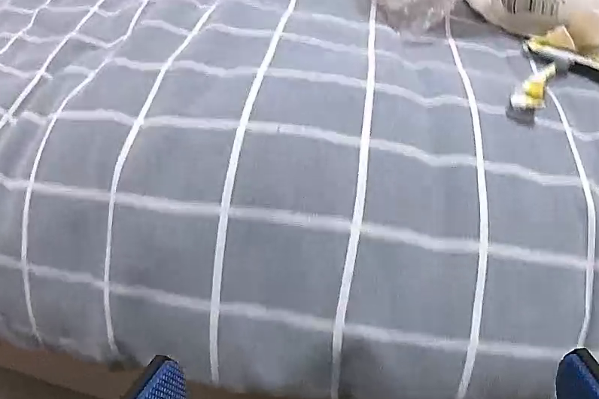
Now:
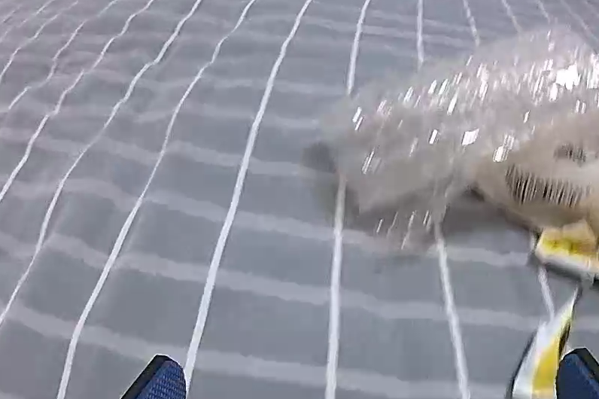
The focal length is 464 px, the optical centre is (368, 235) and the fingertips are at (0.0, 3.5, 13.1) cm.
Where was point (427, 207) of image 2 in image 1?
[440, 4]
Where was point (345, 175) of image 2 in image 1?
out of view
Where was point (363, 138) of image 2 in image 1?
out of view
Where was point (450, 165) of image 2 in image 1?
out of view
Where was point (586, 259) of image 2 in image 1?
[568, 53]
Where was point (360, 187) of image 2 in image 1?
out of view
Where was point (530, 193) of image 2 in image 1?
[519, 5]
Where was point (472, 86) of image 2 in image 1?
out of view
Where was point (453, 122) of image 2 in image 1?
out of view
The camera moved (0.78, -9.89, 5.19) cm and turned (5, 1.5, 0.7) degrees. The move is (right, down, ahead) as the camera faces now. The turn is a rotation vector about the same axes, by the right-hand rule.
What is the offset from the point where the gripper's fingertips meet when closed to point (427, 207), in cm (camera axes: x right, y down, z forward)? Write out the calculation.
Same point in image 1: (440, 4)
Lens distortion: too large to triangulate
Estimated depth ≈ 20.2 cm
Right of the camera = (x − centre x) × depth / focal length = (427 − 368) × 20.2 / 464 = 2.6 cm
Down from the camera = (y − centre y) × depth / focal length = (207 − 235) × 20.2 / 464 = -1.2 cm
From the fingertips = (right, down, depth) − fingertips = (2.6, -1.2, 20.2) − (0.0, 3.5, 13.1) = (2.6, -4.7, 7.1) cm
Between the fingers? no
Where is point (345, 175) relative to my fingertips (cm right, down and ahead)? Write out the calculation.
Same point in image 1: out of view, so can't triangulate
Estimated depth ≈ 20.4 cm
Right of the camera = (x − centre x) × depth / focal length = (345 − 368) × 20.4 / 464 = -1.0 cm
Down from the camera = (y − centre y) × depth / focal length = (175 − 235) × 20.4 / 464 = -2.6 cm
From the fingertips = (right, down, depth) − fingertips = (-1.0, -2.6, 20.4) − (0.0, 3.5, 13.1) = (-1.0, -6.1, 7.3) cm
Between the fingers? no
